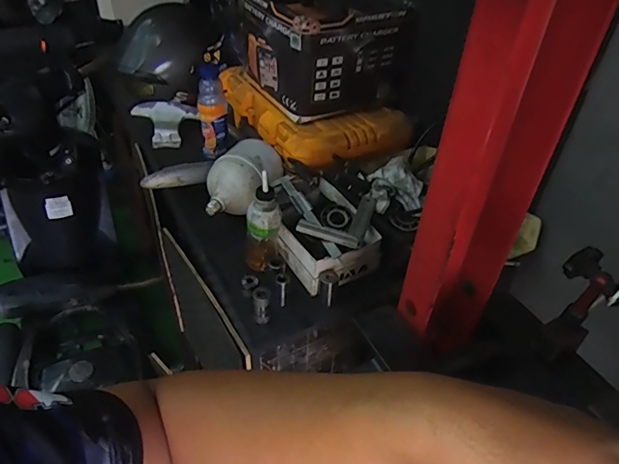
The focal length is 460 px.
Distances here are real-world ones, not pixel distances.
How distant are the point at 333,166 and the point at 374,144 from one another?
0.110m

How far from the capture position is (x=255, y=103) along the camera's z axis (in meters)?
1.091

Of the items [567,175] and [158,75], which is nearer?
[567,175]

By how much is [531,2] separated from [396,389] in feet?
0.883

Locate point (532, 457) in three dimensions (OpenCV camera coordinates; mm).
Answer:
(97, 98, 205)

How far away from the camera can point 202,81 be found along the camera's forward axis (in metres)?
0.965

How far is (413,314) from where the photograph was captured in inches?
21.39

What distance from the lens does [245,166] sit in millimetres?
847

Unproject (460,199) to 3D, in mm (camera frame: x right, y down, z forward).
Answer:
(135, -29, 420)

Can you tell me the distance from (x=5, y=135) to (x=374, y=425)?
1264 millimetres

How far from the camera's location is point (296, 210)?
0.810 metres

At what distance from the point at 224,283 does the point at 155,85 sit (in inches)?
24.68

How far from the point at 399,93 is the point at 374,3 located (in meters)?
0.206

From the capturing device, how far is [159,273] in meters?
1.733

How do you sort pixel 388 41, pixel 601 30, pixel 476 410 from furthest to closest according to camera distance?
pixel 388 41 → pixel 601 30 → pixel 476 410

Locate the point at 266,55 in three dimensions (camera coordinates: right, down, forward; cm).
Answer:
(-9.6, -38.8, 99.6)

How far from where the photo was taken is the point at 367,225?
775 millimetres

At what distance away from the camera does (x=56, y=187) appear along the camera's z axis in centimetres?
144.2

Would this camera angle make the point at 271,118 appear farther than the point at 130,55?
No

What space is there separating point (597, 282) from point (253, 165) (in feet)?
1.925

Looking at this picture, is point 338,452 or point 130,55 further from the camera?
point 130,55

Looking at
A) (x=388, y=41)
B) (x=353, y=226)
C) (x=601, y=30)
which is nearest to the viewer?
(x=601, y=30)

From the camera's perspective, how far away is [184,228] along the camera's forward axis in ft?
3.155
